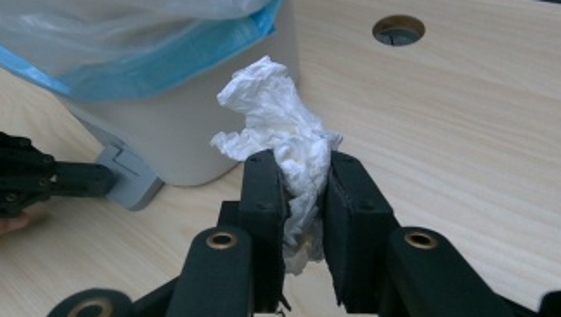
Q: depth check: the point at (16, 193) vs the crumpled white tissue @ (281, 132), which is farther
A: point at (16, 193)
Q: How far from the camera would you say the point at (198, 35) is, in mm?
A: 194
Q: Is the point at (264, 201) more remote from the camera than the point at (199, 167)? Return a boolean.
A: False
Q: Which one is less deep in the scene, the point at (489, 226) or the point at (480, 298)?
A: point at (480, 298)
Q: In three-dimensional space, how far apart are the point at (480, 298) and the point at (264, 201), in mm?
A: 41
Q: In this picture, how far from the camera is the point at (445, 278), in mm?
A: 62
